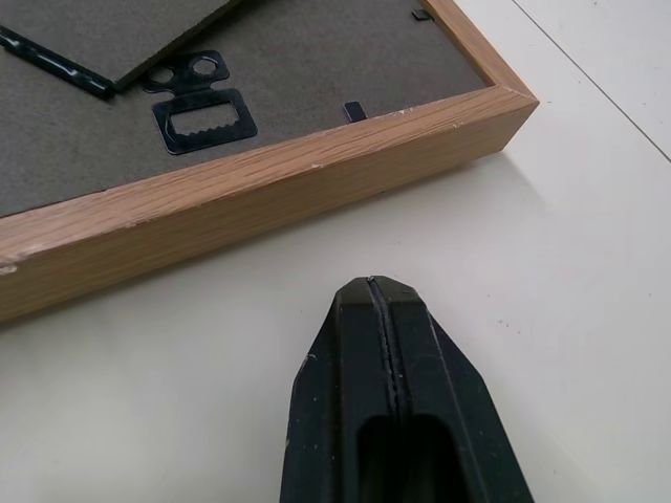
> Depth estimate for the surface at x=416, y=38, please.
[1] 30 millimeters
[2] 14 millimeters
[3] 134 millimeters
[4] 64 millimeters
3
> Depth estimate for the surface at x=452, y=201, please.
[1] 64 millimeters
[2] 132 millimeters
2
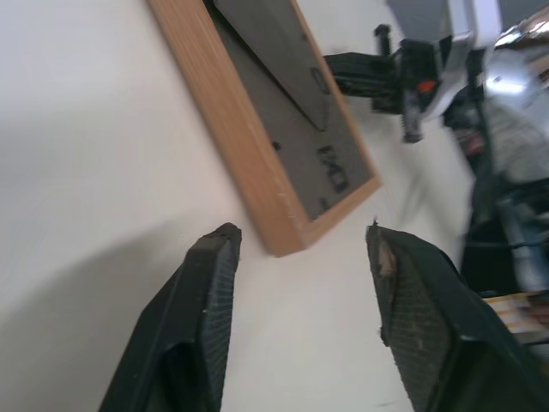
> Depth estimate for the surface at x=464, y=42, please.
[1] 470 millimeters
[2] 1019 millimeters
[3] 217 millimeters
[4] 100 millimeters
3
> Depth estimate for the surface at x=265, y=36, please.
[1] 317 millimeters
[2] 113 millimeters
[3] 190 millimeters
3
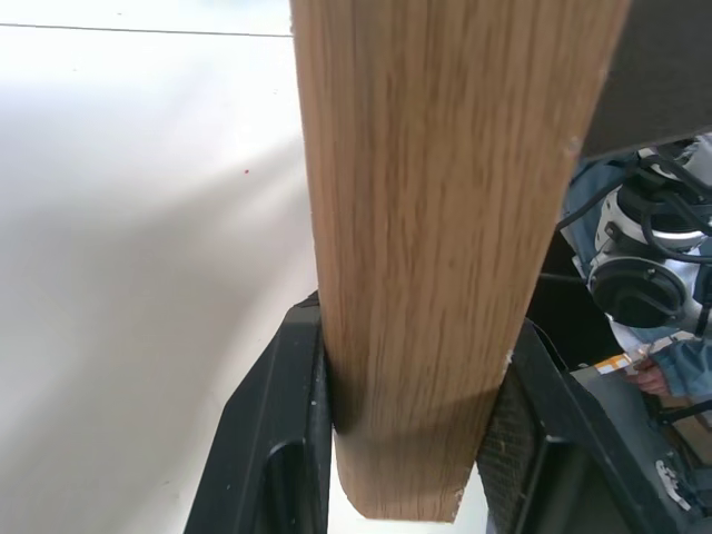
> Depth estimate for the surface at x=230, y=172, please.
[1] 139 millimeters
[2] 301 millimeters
2
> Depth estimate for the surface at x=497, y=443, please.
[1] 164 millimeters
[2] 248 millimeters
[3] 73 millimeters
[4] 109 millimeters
3
